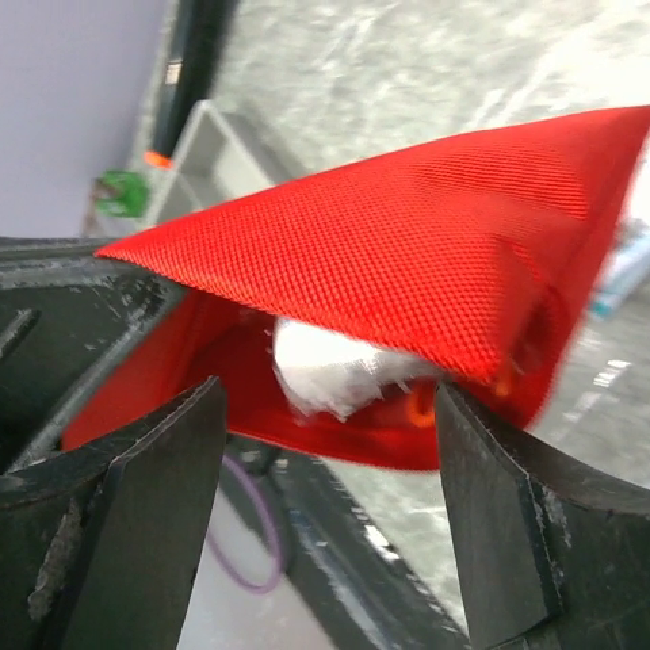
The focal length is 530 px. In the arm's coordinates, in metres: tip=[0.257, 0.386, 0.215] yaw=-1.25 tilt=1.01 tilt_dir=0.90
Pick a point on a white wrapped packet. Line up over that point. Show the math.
White wrapped packet: at (339, 373)
Going straight down, the gripper lands at: (346, 384)
Gap right in the picture: about -0.002 m
Gap up in the picture: about 0.004 m
Picture right, in the arm's axes = (cos(yaw), sin(yaw)) = (cos(-1.25), sin(-1.25)) = (0.315, -0.949)
Picture up, in the arm's axes = (-sin(yaw), cos(yaw)) = (0.949, 0.315)
Move = gap right * picture right + gap up * picture up = -0.002 * (0.315, -0.949) + 0.004 * (0.949, 0.315) = (0.003, 0.003) m
Goal = tip + move = (0.257, 0.386) + (0.003, 0.003) = (0.260, 0.389) m
Length of the move = sqrt(0.003^2 + 0.003^2) = 0.004 m
Lined up to begin with (within 0.02 m)? 0.004 < 0.02, so yes
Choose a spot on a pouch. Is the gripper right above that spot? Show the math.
Pouch: at (420, 259)
Going straight down, the gripper lands at: (346, 384)
Gap right in the picture: about 0.047 m
Gap up in the picture: about 0.035 m
Picture right, in the arm's axes = (cos(yaw), sin(yaw)) = (cos(-1.25), sin(-1.25)) = (0.315, -0.949)
Picture up, in the arm's axes = (-sin(yaw), cos(yaw)) = (0.949, 0.315)
Move = gap right * picture right + gap up * picture up = 0.047 * (0.315, -0.949) + 0.035 * (0.949, 0.315) = (0.048, -0.034) m
Goal = tip + move = (0.257, 0.386) + (0.048, -0.034) = (0.305, 0.352) m
Length of the move = sqrt(0.048^2 + (-0.034)^2) = 0.059 m
Lined up (within 0.02 m)? 0.059 >= 0.02, so no
